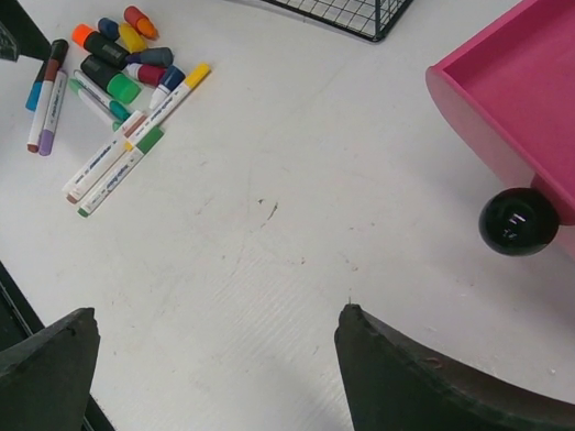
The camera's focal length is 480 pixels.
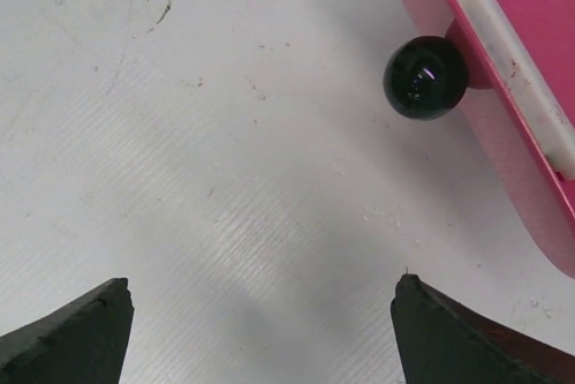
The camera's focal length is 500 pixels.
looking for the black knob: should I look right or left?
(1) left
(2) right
2
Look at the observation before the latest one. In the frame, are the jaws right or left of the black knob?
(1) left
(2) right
1
